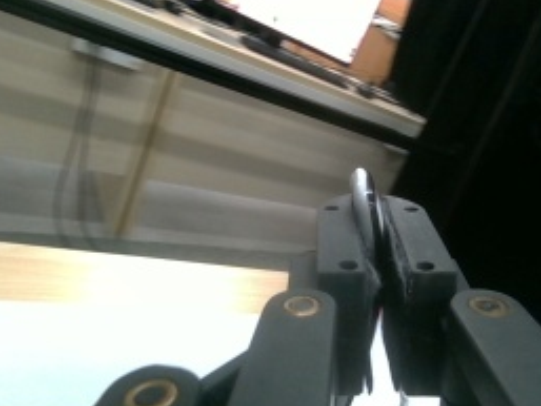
Is the surface at (68, 154) at less than 2 meters from the camera?
yes
What is the depth value of the surface at (30, 144)? Roughly is fine.
1.3 meters
Pick the nearer of the surface at (171, 13) and the surface at (325, 64).
the surface at (171, 13)
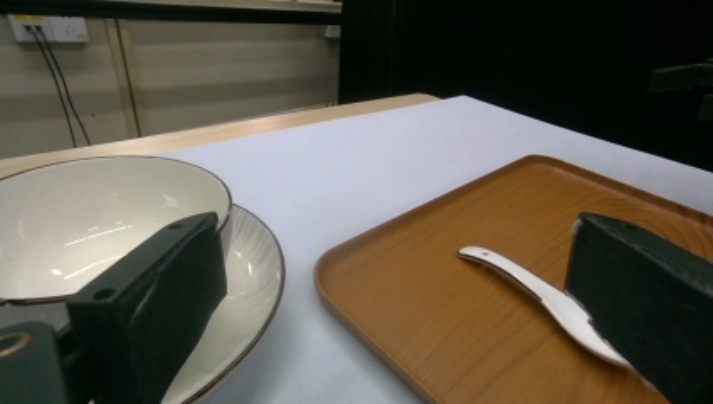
Is the surface at (601, 115) at less than 1.9 meters from the camera?
yes
What is the depth value of the surface at (500, 226)? Roughly is fine.
0.3 meters
Pick the nearer of the surface at (459, 91) and the surface at (288, 96).
the surface at (459, 91)
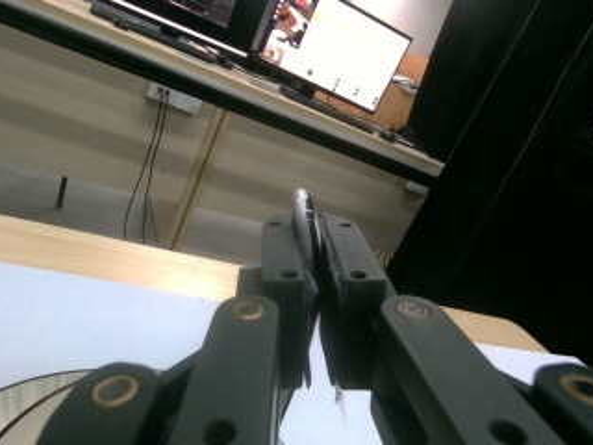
Is the surface at (416, 340) at less than 0.03 meters from the camera?
no
What is the depth value of the surface at (178, 154)? Roughly is fine.
1.3 meters
Pick the nearer of the surface at (479, 141) and the surface at (382, 25).
the surface at (479, 141)
